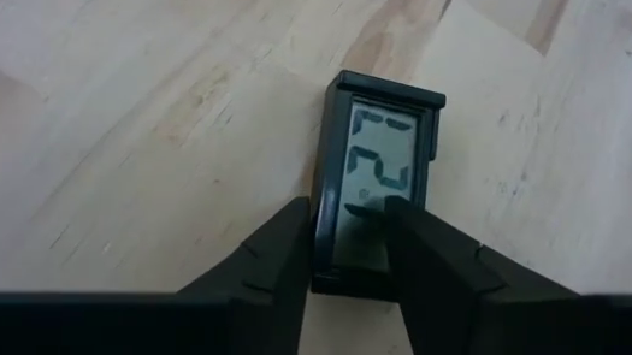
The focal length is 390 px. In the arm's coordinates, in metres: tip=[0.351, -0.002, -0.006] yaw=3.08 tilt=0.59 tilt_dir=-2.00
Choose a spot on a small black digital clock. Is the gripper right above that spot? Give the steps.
Small black digital clock: at (381, 167)
Going straight down, the gripper lands at: (350, 210)
Offset right in the image ≈ 0.009 m
Offset up in the image ≈ 0.013 m
Image right, in the arm's axes = (cos(yaw), sin(yaw)) = (cos(3.08), sin(3.08)) = (-0.998, 0.062)
Image up, in the arm's axes = (-sin(yaw), cos(yaw)) = (-0.062, -0.998)
Move = offset right * image right + offset up * image up = 0.009 * (-0.998, 0.062) + 0.013 * (-0.062, -0.998) = (-0.010, -0.012) m
Goal = tip + move = (0.351, -0.002) + (-0.010, -0.012) = (0.341, -0.014) m
Length of the move = sqrt((-0.010)^2 + (-0.012)^2) = 0.016 m
Lined up (within 0.02 m)? 0.016 < 0.02, so yes
